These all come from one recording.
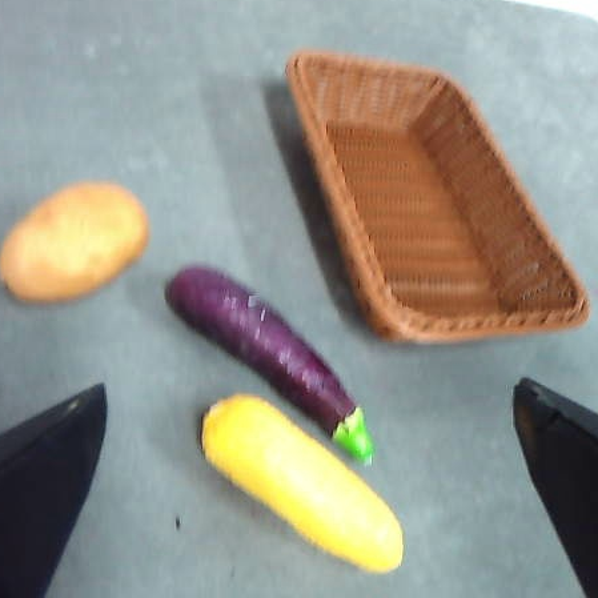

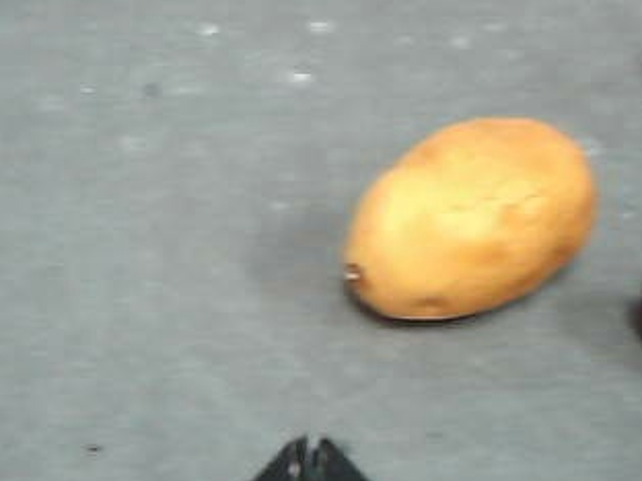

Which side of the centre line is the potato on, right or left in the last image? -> right
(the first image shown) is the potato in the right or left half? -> left
